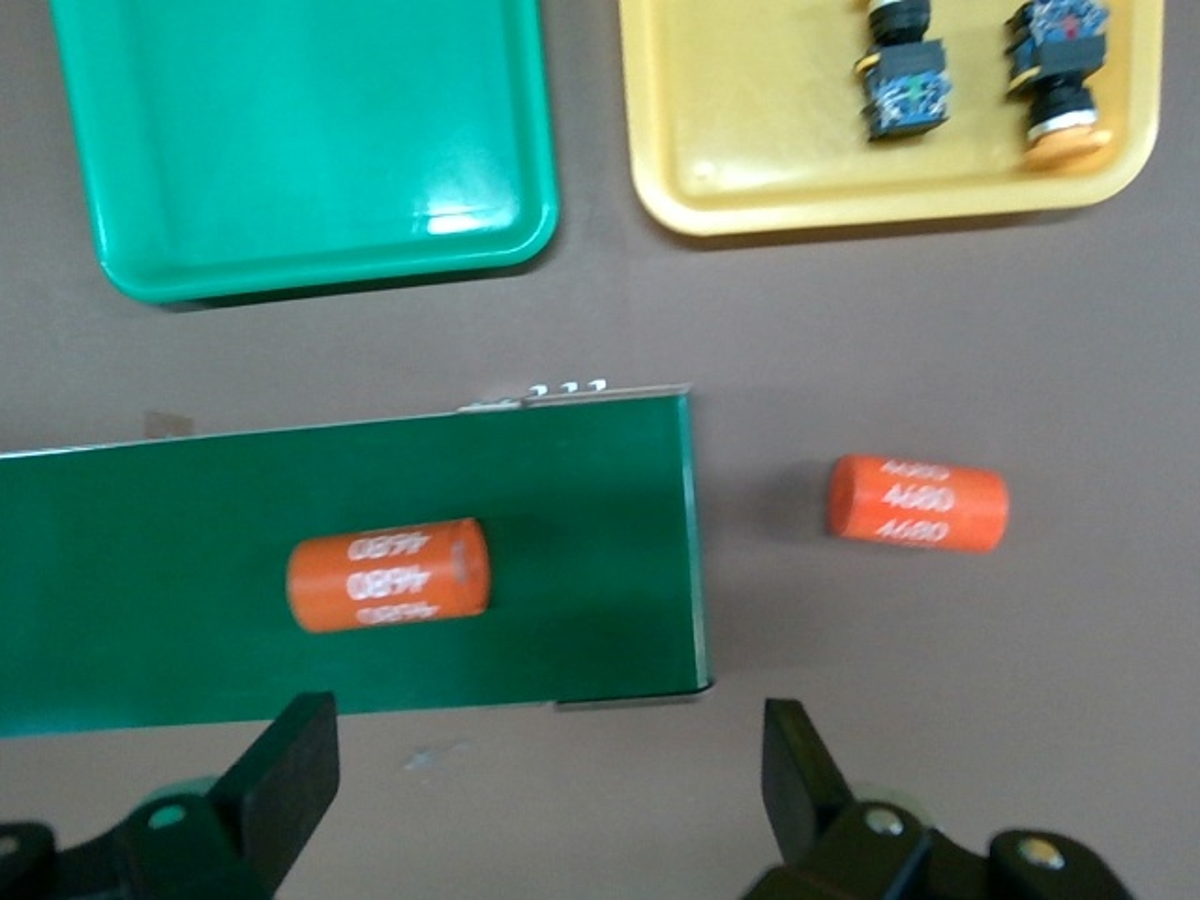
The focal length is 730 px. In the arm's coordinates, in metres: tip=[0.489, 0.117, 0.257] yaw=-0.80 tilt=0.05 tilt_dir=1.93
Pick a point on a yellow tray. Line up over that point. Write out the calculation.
Yellow tray: at (743, 94)
Going straight down, the gripper lands at: (596, 535)
Offset right in the picture ≈ 0.081 m
Offset up in the picture ≈ 0.230 m
Picture right, in the arm's axes = (cos(yaw), sin(yaw)) = (cos(-0.80), sin(-0.80)) = (0.697, -0.717)
Picture up, in the arm's axes = (-sin(yaw), cos(yaw)) = (0.717, 0.697)
Move = offset right × picture right + offset up × picture up = 0.081 × (0.697, -0.717) + 0.230 × (0.717, 0.697) = (0.221, 0.102) m
Goal = tip + move = (0.489, 0.117) + (0.221, 0.102) = (0.710, 0.219) m
Length of the move = √(0.221² + 0.102²) = 0.243 m
Lined up to begin with (within 0.02 m)? 0.243 ≥ 0.02, so no
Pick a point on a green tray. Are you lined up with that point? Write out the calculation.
Green tray: at (147, 617)
Going straight down, the gripper lands at: (596, 535)
Offset right in the picture ≈ -0.230 m
Offset up in the picture ≈ -0.042 m
Picture right, in the arm's axes = (cos(yaw), sin(yaw)) = (cos(-0.80), sin(-0.80)) = (0.697, -0.717)
Picture up, in the arm's axes = (-sin(yaw), cos(yaw)) = (0.717, 0.697)
Move = offset right × picture right + offset up × picture up = -0.230 × (0.697, -0.717) + (-0.042) × (0.717, 0.697) = (-0.190, 0.136) m
Goal = tip + move = (0.489, 0.117) + (-0.190, 0.136) = (0.299, 0.253) m
Length of the move = √((-0.190)² + 0.136²) = 0.234 m
Lined up (within 0.02 m)? 0.234 ≥ 0.02, so no
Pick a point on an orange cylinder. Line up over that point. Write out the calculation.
Orange cylinder: at (419, 572)
Going straight down, the gripper lands at: (596, 535)
Offset right in the picture ≈ -0.080 m
Offset up in the picture ≈ -0.011 m
Picture right, in the arm's axes = (cos(yaw), sin(yaw)) = (cos(-0.80), sin(-0.80)) = (0.697, -0.717)
Picture up, in the arm's axes = (-sin(yaw), cos(yaw)) = (0.717, 0.697)
Move = offset right × picture right + offset up × picture up = -0.080 × (0.697, -0.717) + (-0.011) × (0.717, 0.697) = (-0.064, 0.050) m
Goal = tip + move = (0.489, 0.117) + (-0.064, 0.050) = (0.425, 0.167) m
Length of the move = √((-0.064)² + 0.050²) = 0.081 m
Lined up to begin with (within 0.02 m)? 0.081 ≥ 0.02, so no
